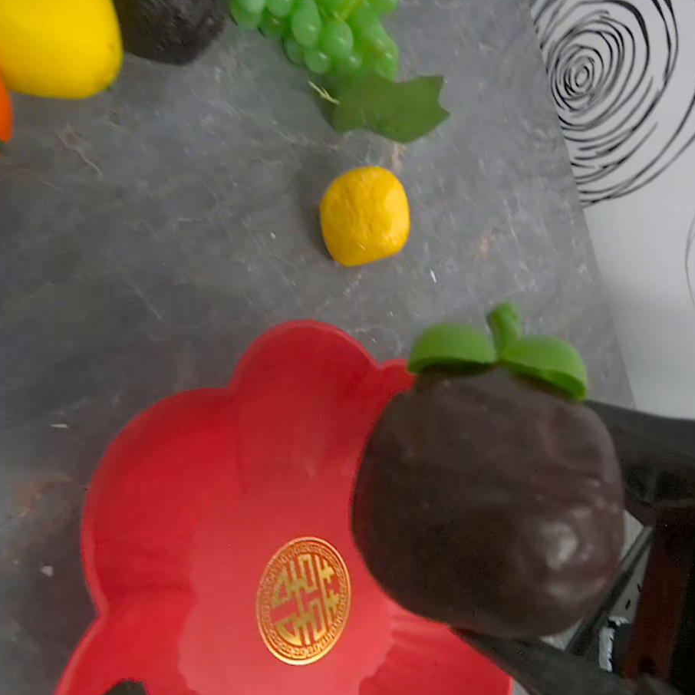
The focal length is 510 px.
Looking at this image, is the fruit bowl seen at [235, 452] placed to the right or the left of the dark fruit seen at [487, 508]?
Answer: left
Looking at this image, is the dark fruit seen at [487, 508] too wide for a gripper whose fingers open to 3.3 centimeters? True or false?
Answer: True.
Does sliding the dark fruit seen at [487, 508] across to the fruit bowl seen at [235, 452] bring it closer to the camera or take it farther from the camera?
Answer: farther
